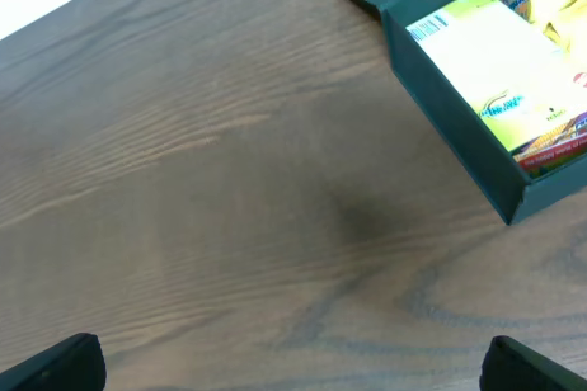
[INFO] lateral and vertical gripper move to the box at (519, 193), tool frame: 0.15 m to the right; 0.04 m down
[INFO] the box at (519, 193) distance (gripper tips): 0.24 m
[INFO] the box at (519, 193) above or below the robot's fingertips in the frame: above
